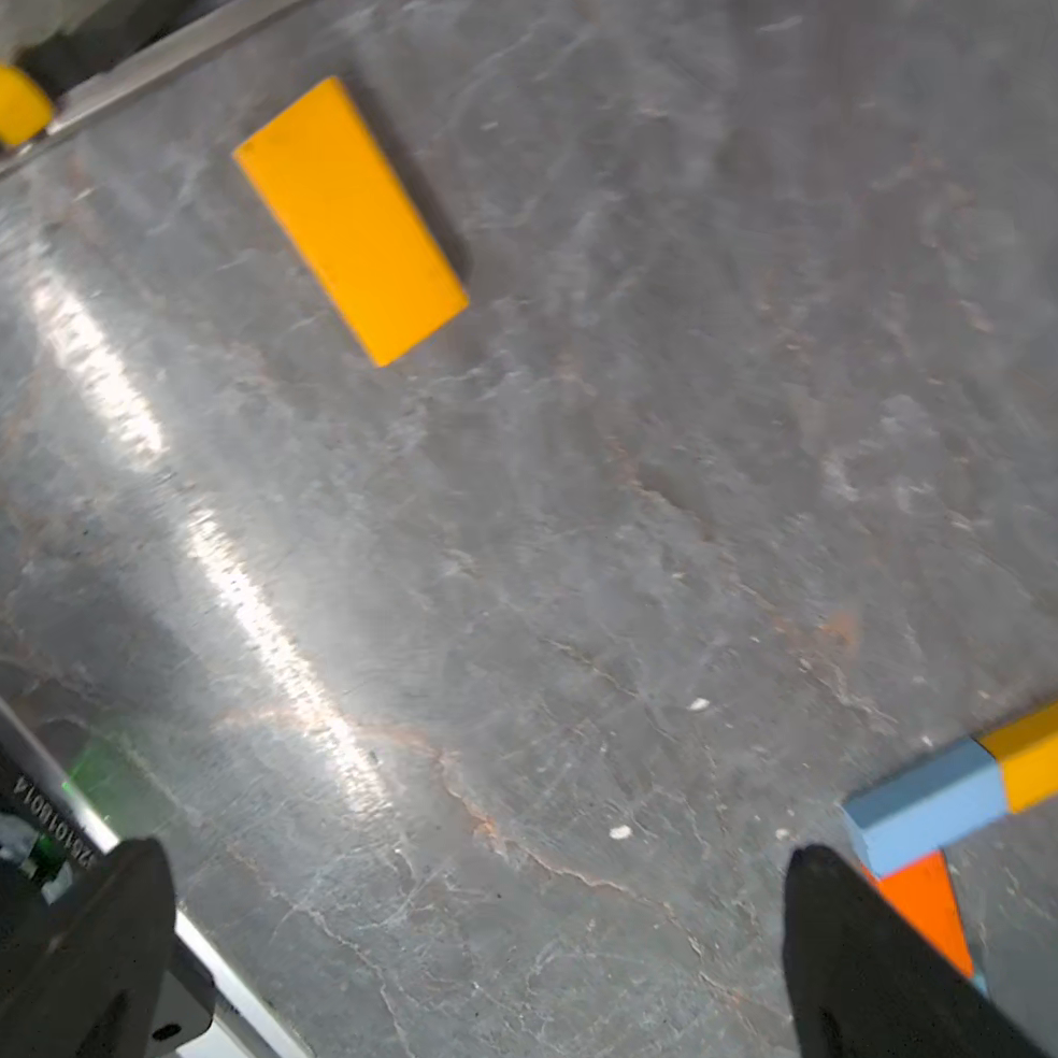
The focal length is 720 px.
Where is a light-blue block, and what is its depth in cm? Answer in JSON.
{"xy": [946, 799], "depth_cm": 28.7}
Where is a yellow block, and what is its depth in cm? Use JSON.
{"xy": [323, 176], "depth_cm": 17.5}
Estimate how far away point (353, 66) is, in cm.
18.2
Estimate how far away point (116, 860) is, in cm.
9.0
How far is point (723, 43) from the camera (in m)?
0.194
